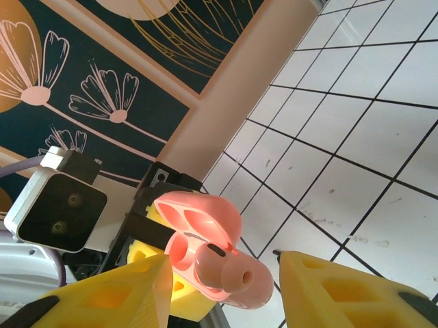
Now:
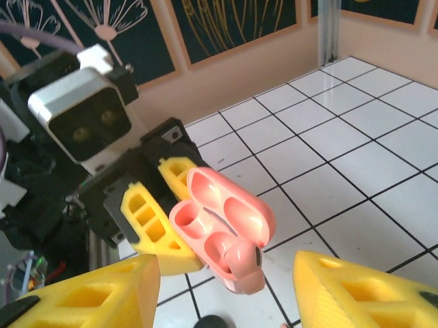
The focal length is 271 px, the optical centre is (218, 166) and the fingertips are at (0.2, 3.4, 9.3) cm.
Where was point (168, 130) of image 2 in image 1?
[154, 176]
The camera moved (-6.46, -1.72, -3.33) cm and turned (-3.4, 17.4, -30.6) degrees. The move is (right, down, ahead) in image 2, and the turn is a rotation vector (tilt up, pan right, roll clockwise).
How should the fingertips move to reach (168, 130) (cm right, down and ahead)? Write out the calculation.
Match in image 1: (154, 176)
Lens distortion: small
Corrected for the turn = (154, 176) rotated by (3.4, -17.4, 30.6) degrees = (70, 99)
Shift in x = 70 - 168 = -98 px
Pixels from centre = 70 - 218 = -148 px
Depth = (focal length * move right - pixels from centre * move ahead) / shift = (271 * (-6.46) - (-148) * (-3.33)) / (-98) = (-1750.66 - 492.84) / (-98) = -2243.5 / (-98) = 22.9 cm
Right of the camera = (x - centre x) * depth / focal length = (168 - 218) * 22.9 / 271 = -4.2 cm
Down from the camera = (y - centre y) * depth / focal length = (130 - 166) * 22.9 / 271 = -3.0 cm
Offset = (right, down, depth) - fingertips = (-4.2, -3.0, 22.9) - (0.2, 3.4, 9.3) = (-4.4, -6.4, 13.6) cm
If I closed now, would that point be between the fingertips? no
